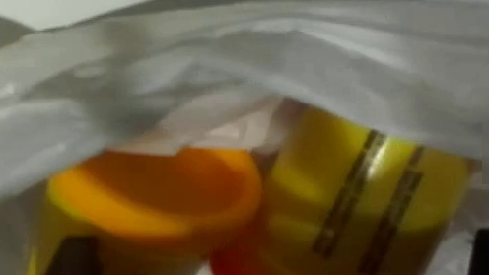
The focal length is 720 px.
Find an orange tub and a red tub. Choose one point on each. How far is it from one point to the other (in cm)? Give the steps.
Orange tub: pixel (164, 208), depth ≈ 15.1 cm
Red tub: pixel (352, 219), depth ≈ 14.9 cm
Difference in the image plane ≈ 3.9 cm
Depth difference = 15.1 - 14.9 = 0.2 cm
Distance = √(difference in the image plane² + depth difference²) = √(3.9² + 0.2²) = 3.9 cm
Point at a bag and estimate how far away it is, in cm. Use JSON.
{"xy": [322, 41], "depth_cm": 12.7}
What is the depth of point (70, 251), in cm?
14.1
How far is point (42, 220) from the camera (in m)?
0.159
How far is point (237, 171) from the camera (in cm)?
16.4
